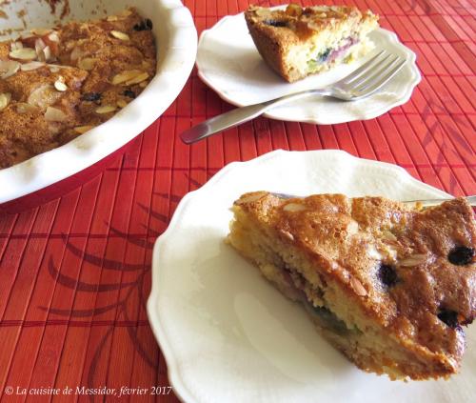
1. Range to the slice of cake at x=309, y=37 (inches)? Reply in plain English.
Depth: 17.7 in.
2. So how far away from us is the spot at pixel x=135, y=122 in this picture (inches)? Reply in plain English.
The camera is 13.4 in from the spot at pixel x=135, y=122.
3. How much farther away does the white scalloped plate at x=262, y=84 sit than the sliced almond at x=44, y=96 (inches)? Reply in plain English.
About 2.9 in further away.
